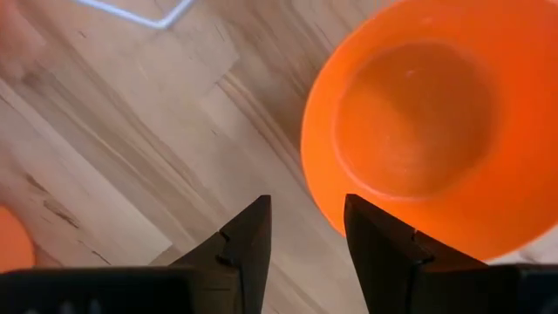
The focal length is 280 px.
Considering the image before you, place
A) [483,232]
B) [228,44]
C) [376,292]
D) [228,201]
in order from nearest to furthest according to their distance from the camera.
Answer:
1. [376,292]
2. [483,232]
3. [228,44]
4. [228,201]

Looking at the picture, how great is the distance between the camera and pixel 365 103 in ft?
0.51

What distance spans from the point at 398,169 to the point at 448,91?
0.163ft

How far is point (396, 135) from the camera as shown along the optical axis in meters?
0.16

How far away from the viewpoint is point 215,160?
0.587 ft

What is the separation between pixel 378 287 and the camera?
0.249 ft

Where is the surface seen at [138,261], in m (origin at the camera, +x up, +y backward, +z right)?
(-0.078, -0.210, -0.109)

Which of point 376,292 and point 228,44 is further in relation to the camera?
point 228,44

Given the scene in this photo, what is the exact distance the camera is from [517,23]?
122 millimetres

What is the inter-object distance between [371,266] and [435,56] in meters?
0.12

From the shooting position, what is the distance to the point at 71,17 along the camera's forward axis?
0.536 feet

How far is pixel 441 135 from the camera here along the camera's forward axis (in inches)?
6.16

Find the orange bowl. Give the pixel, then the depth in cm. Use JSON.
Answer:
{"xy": [427, 139], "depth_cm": 15.8}

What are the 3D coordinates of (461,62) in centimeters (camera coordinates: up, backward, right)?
(4.9, -14.5, 9.1)

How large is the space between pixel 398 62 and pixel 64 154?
8.61 inches

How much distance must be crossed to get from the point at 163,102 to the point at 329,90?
0.10 metres

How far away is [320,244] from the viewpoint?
187 mm

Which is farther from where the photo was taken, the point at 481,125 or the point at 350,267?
the point at 350,267
